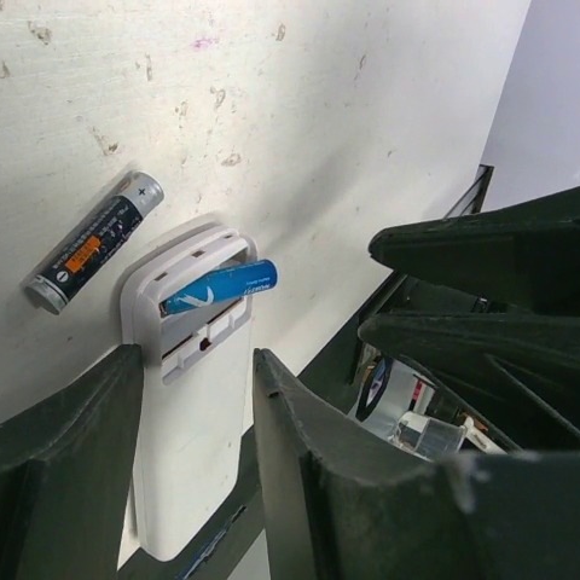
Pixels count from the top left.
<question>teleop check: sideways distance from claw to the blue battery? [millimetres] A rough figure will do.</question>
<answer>right by 11 mm</answer>
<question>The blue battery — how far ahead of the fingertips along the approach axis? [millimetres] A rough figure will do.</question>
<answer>26 mm</answer>
